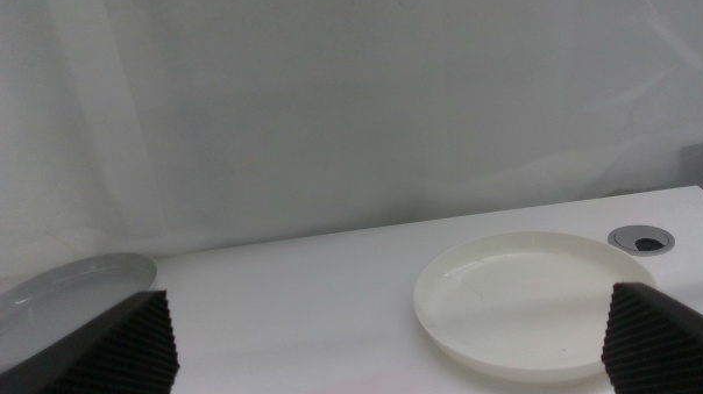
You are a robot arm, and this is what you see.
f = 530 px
| required lateral move for the round grey grommet at x=643, y=241 | Right. |
| approach-axis distance from the jaw tips to the round grey grommet at x=643, y=241 | 13.6 inches. |
